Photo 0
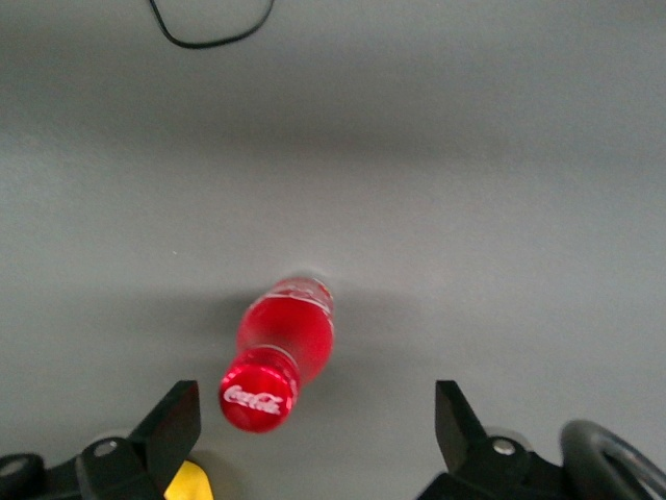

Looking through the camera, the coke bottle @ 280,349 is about 0.149 metres away.
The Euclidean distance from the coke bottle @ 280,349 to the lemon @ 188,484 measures 0.226 metres.
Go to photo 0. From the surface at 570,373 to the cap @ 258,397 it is 0.298 metres.
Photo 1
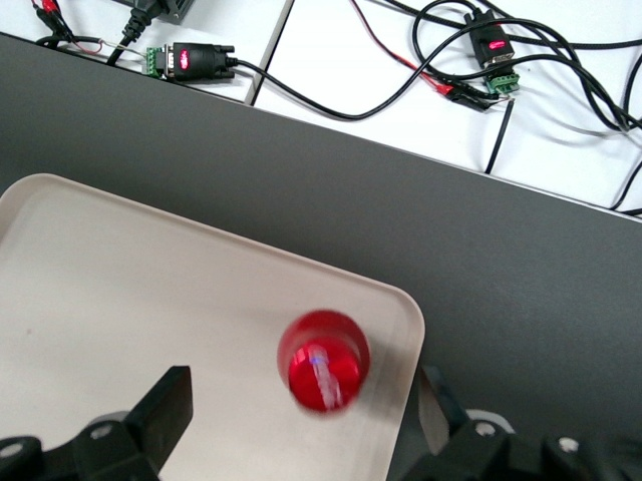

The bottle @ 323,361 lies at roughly 0.152 metres from the camera.
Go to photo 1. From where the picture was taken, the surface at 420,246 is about 0.342 metres away.
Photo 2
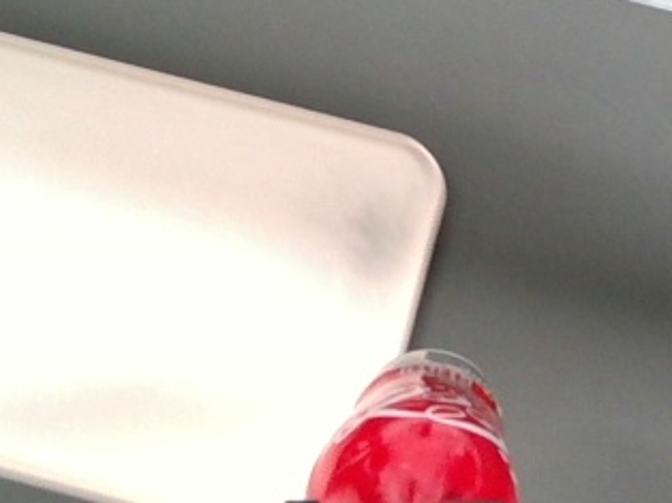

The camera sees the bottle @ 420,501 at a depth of 0.146 metres.
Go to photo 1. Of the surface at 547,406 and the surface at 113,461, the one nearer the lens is the surface at 113,461.
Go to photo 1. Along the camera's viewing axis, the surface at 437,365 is 0.320 metres out.
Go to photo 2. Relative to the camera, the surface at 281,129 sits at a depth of 0.543 metres.
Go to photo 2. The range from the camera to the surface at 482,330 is 0.520 metres.
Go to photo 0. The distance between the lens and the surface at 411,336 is 0.326 metres.
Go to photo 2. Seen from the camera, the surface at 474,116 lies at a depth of 0.529 metres.
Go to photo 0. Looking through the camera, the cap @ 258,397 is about 0.134 metres away.
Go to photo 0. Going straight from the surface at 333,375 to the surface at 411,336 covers 0.071 metres.
